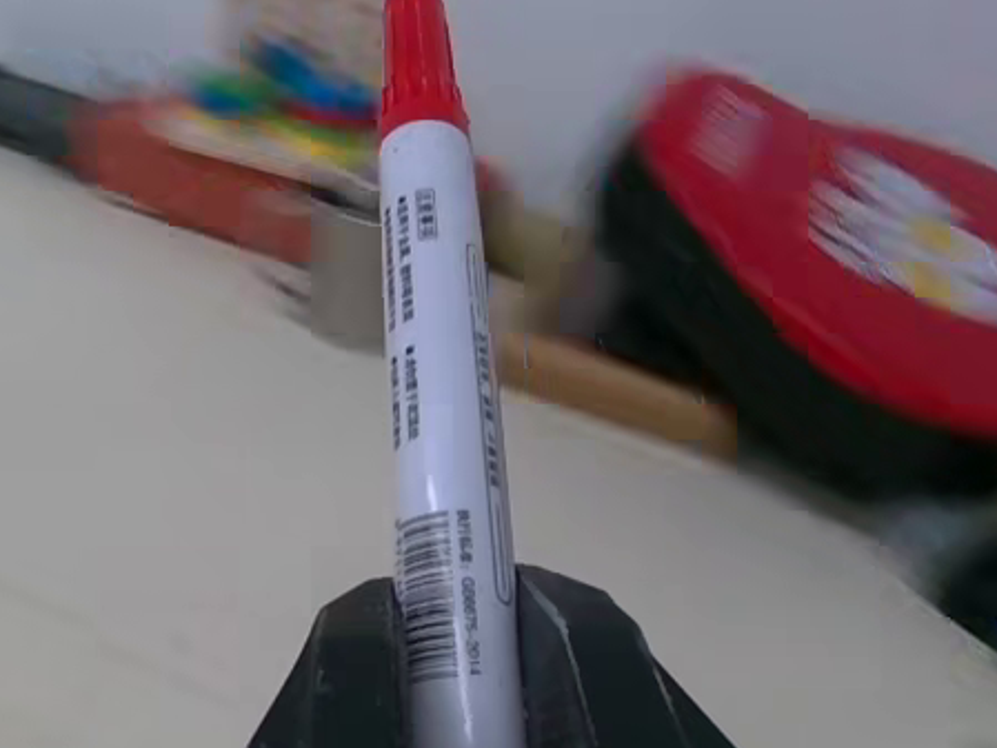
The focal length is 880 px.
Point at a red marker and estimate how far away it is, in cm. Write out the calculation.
Position in the image: (454, 498)
Edge pixels: (393, 440), (500, 432)
Apparent size = √((500 - 393)² + (440 - 432)²) = 107 px
Physical size ≈ 1.2 cm
Distance = focal length · physical size / apparent size = 880 · 1.2 / 107 = 9.9 cm
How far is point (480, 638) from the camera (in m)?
0.087
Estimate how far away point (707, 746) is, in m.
0.067
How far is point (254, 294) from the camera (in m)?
0.516
